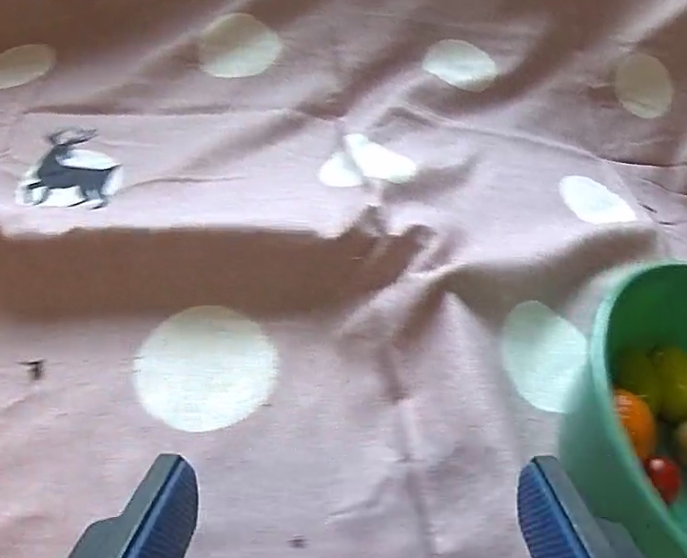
(1) Along the viewing direction, how far away is point (88, 165)? Reply in plain English.
Solution: The camera is separated from point (88, 165) by 35.7 centimeters.
(2) What's the distance to the green bowl near (600, 362) from the camera position? Reply in plain English.
Solution: In this image, the depth of the green bowl near (600, 362) is roughly 21.1 centimeters.
(3) Report the depth value at point (238, 127). Reply in plain English.
Solution: The image puts point (238, 127) at a depth of 40.6 centimeters.
(4) Give the depth of point (92, 81) relative to the camera. Reply in plain English.
Solution: Point (92, 81) appears at a camera distance of 41.8 centimeters.
(5) What is the distance between the camera and point (357, 13)? Reply in plain English.
Solution: From the viewpoint of this photo, point (357, 13) is 48.7 centimeters away.
(6) Estimate how far from the lens point (274, 243) is. Reply in plain English.
Solution: Seen from the camera, point (274, 243) lies at a depth of 29.9 centimeters.
(7) depth of point (549, 70) relative to point (459, 519), how much more
Reply in plain English.
Solution: Compared with point (459, 519), point (549, 70) is farther from the lens by 31.0 centimeters.
(8) Distance from the green bowl near (600, 362) to point (274, 243)? Reply in plain English.
Solution: Taking depth into account, point (274, 243) and the green bowl near (600, 362) are 16.9 centimeters apart.
